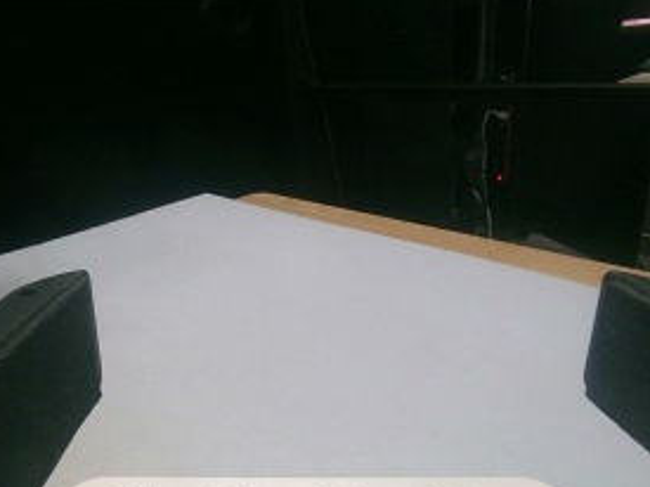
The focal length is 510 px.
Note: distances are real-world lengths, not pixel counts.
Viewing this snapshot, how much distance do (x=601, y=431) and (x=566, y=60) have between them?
194.6 cm

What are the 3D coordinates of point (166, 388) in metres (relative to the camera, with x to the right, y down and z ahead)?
(-0.101, 0.093, 0.318)

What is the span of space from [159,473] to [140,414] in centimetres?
5.2

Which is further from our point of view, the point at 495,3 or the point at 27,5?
the point at 495,3

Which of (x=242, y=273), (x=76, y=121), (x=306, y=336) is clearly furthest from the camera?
(x=76, y=121)

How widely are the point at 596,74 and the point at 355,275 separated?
1.772 m

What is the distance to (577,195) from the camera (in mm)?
1968

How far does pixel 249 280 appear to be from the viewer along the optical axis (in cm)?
46.8

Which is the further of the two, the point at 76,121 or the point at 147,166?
the point at 147,166

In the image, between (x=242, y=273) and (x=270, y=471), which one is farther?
(x=242, y=273)

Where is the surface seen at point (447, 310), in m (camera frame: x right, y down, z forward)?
(0.094, 0.053, 0.406)

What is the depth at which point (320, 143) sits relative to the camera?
5.000ft

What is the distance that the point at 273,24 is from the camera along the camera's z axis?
49.52 inches

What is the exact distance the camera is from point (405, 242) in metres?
0.544

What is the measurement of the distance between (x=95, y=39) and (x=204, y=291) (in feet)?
2.153

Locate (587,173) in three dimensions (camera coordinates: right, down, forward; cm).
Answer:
(93.6, -24.9, 192.4)

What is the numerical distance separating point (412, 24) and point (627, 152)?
2.887 ft

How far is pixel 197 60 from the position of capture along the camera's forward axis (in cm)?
108.7

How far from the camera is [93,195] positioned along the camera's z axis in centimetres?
89.3

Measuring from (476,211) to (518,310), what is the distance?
169.5 centimetres

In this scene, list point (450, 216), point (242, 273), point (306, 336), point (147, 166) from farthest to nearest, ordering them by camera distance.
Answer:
point (450, 216) > point (147, 166) > point (242, 273) > point (306, 336)

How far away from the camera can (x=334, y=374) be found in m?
0.331

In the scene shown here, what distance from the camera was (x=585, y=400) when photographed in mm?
304
